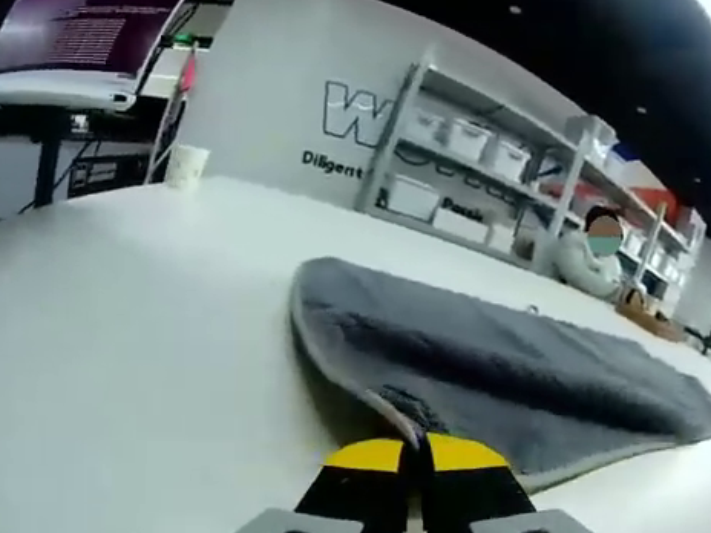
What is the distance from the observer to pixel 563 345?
12.82 inches

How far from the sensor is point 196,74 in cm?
213.9

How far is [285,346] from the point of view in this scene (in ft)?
0.606

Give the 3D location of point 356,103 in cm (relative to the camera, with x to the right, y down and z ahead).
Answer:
(-4.1, -138.1, 252.2)

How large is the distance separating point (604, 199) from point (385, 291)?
393.7 cm

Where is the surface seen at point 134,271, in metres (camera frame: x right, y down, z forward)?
(-0.170, 0.000, 0.206)

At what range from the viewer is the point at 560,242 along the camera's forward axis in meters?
1.558

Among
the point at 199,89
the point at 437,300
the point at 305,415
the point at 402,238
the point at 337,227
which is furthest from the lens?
the point at 199,89

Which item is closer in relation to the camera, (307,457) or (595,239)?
(307,457)

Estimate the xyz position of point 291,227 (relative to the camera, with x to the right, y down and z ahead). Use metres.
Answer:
(-0.104, -0.063, 0.518)

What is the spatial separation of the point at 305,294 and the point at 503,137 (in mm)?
3076

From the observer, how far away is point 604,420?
0.178 metres

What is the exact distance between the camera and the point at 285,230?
48.5 cm

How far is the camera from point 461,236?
8.155ft

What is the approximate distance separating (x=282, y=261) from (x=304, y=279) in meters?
0.072

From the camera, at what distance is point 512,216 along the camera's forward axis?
2947 mm

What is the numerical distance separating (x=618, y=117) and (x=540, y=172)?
1.282 meters

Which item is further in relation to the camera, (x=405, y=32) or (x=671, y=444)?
(x=405, y=32)

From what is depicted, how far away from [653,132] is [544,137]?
5.492 ft

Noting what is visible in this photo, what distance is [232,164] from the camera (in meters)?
2.501

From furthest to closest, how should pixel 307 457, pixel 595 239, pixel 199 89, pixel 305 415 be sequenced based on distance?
1. pixel 199 89
2. pixel 595 239
3. pixel 305 415
4. pixel 307 457

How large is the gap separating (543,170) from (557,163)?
8.13 inches

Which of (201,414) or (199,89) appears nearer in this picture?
(201,414)
